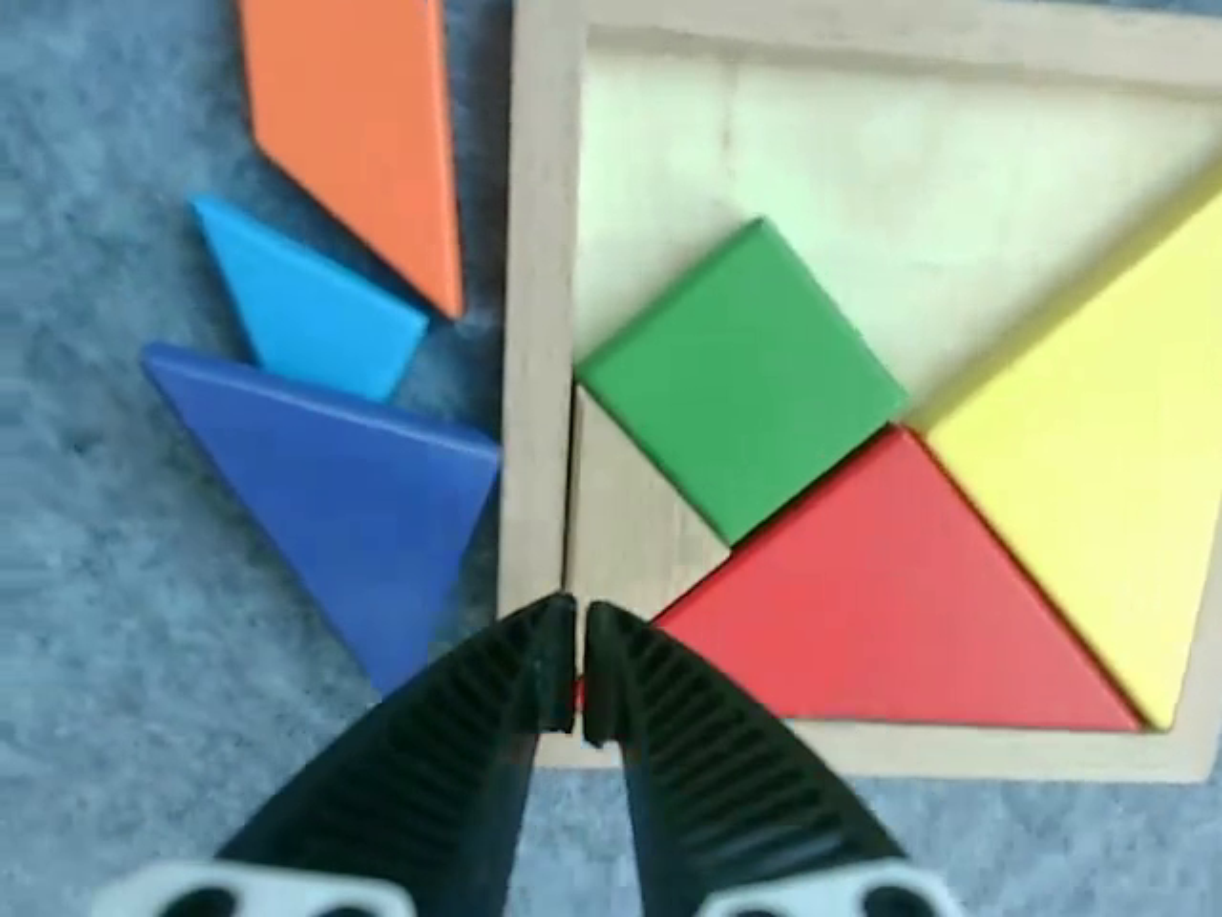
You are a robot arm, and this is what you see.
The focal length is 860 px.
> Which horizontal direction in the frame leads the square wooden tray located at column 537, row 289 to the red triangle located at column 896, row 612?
Right
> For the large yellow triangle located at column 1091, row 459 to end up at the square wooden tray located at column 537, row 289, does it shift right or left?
Left
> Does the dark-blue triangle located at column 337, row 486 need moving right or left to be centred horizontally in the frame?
Right
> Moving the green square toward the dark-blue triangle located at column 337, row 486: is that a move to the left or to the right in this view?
Left
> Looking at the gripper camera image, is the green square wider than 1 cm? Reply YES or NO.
YES
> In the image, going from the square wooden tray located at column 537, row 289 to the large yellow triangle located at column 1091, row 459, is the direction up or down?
Down
